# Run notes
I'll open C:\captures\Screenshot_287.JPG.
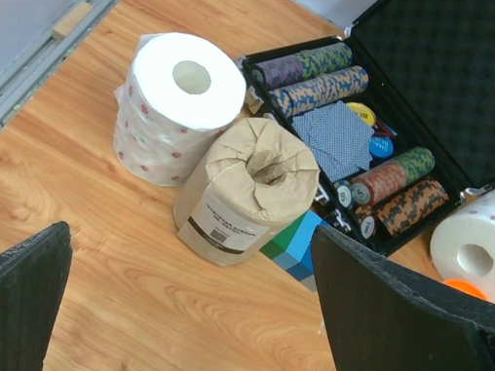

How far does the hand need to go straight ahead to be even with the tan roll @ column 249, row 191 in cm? About 13.3 cm.
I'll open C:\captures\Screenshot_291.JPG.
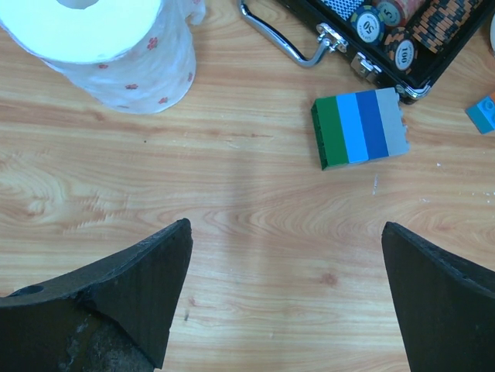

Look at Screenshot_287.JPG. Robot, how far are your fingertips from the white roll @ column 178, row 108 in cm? About 23.1 cm.
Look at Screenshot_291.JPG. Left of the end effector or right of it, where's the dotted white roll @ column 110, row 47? Left.
